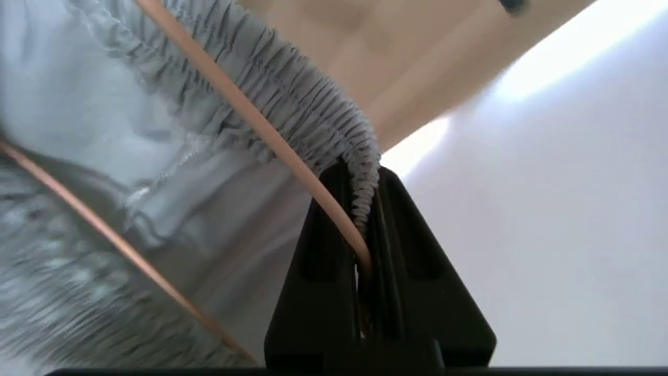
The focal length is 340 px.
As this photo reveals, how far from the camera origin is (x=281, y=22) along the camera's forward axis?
27.19 inches

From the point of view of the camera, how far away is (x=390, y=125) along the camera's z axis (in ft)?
3.366
